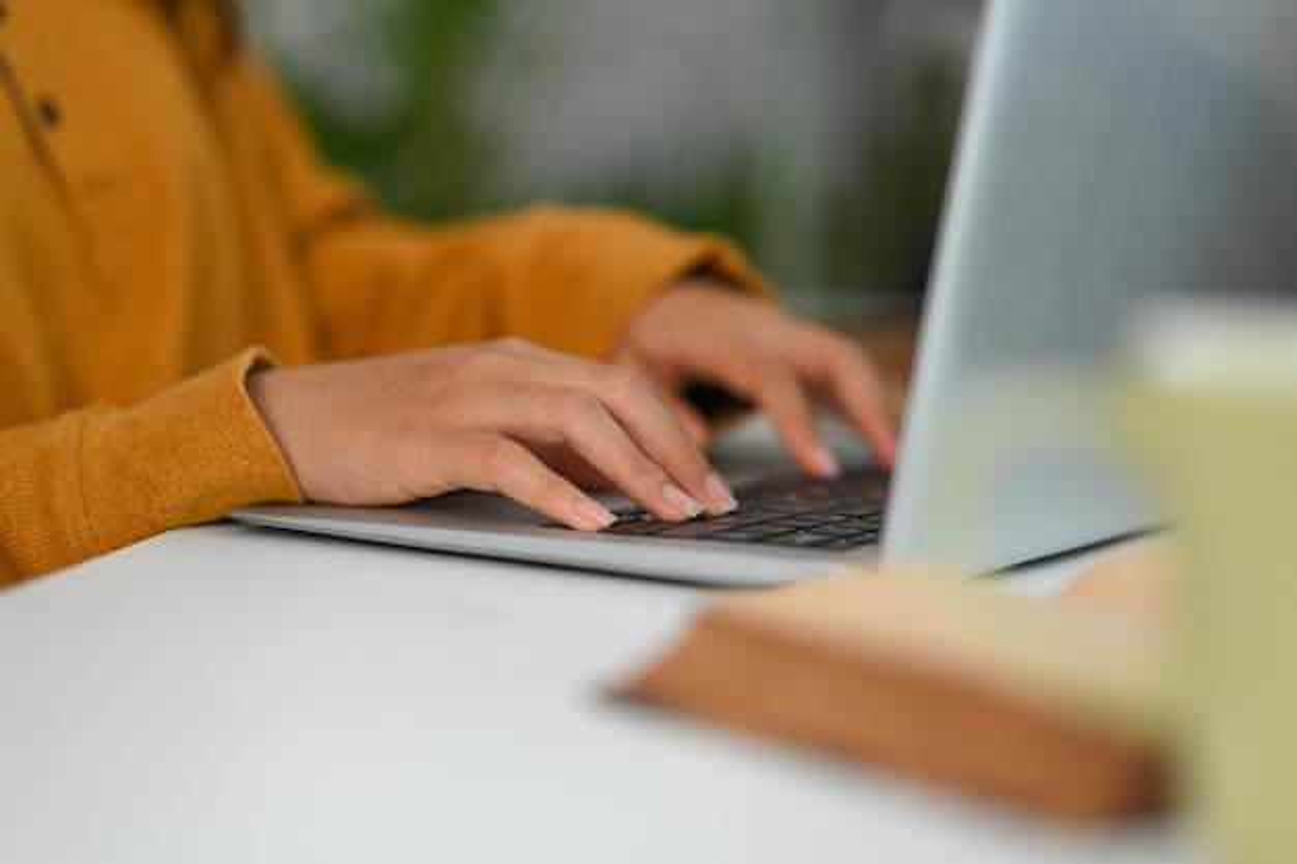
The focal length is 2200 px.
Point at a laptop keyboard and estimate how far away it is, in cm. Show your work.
Location: (786, 514)
Edge pixels: (608, 531), (885, 502)
Size in the image = √((885 − 608)² + (531 − 502)²) = 279 px
True size ≈ 9.5 cm
Depth = focal length × true size / size in the image = 2200 × 9.5 / 279 = 74.9 cm
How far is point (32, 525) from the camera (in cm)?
76.0
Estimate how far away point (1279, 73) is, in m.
0.67
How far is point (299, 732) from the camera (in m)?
0.53
